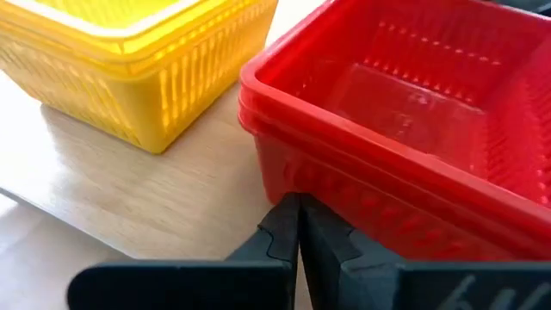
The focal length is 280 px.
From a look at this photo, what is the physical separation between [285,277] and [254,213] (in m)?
0.108

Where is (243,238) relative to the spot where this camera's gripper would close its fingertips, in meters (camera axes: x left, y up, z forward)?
(0.026, -0.019, 0.020)

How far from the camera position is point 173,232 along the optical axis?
0.125m

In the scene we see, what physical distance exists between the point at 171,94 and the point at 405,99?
6.31 inches

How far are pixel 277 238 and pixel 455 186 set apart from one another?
51mm

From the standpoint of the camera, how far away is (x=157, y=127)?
129mm

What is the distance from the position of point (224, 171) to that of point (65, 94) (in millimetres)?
83

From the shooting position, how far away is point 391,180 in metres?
0.086

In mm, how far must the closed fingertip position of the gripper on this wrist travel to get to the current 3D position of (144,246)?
70

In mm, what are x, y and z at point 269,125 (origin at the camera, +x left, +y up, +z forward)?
(3, 11, 97)

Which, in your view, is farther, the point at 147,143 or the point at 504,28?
the point at 504,28

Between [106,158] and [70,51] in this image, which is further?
[106,158]

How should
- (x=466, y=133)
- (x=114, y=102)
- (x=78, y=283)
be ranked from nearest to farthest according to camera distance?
1. (x=78, y=283)
2. (x=114, y=102)
3. (x=466, y=133)

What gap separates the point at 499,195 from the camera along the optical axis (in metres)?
0.074

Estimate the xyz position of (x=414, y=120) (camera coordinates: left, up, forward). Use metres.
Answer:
(-0.093, 0.025, 0.188)

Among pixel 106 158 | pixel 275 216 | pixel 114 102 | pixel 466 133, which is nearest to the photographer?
pixel 275 216

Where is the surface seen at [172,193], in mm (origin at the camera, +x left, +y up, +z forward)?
(52, -18, 138)

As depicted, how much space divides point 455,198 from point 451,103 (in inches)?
6.11

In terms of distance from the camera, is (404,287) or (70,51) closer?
(404,287)

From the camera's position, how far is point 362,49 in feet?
0.697

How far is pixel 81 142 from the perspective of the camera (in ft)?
0.487

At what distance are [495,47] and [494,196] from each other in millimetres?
156

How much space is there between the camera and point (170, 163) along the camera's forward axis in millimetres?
149

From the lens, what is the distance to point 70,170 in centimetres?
13.7

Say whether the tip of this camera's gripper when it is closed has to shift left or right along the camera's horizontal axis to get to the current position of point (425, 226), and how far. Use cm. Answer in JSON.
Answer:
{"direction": "right", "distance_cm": 3.9}

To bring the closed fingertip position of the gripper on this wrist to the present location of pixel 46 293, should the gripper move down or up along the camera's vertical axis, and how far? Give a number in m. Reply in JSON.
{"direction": "down", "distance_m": 0.051}

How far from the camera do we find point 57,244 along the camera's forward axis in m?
0.157
